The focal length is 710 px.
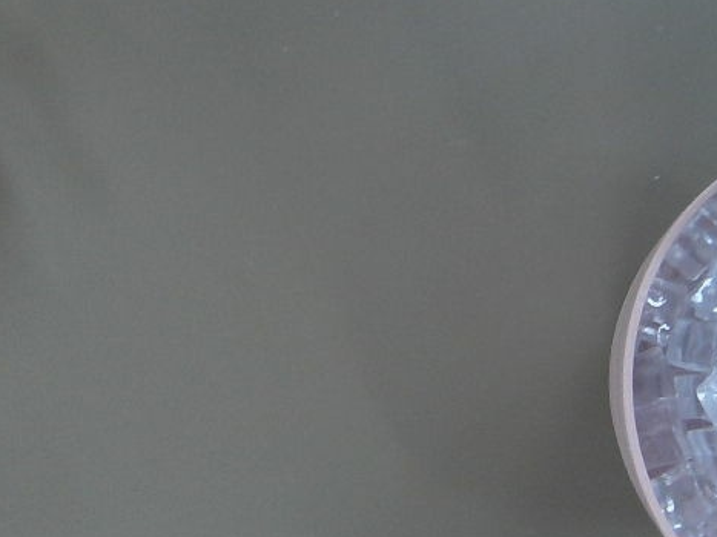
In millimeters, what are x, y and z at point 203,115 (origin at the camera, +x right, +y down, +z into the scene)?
(-79, -78, 371)

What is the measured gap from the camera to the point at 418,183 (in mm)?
365

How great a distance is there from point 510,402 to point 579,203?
0.355ft

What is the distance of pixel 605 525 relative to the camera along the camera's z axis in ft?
1.112

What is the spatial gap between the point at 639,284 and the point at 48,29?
316 mm

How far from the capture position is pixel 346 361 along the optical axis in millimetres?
352

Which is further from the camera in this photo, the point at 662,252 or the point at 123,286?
the point at 123,286

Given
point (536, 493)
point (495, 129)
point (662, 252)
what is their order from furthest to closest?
point (495, 129) → point (536, 493) → point (662, 252)

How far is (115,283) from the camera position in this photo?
359 millimetres

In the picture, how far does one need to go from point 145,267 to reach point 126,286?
13 millimetres

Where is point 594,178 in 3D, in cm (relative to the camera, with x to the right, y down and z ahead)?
(12.2, -4.7, 36.4)

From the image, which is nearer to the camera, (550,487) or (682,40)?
(550,487)

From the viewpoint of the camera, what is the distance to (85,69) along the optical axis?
1.230 feet

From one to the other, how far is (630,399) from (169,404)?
0.698ft

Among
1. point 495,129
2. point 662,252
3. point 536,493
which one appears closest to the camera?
point 662,252

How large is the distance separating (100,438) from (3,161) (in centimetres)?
14.6

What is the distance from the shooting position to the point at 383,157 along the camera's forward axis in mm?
367

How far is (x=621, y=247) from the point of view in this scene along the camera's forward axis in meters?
0.359

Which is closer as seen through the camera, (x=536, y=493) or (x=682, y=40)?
(x=536, y=493)

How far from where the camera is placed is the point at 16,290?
1.179 feet

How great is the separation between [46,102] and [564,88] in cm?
26.6

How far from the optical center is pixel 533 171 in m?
0.365

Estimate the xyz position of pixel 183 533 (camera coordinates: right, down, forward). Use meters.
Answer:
(-0.082, 0.125, 0.341)
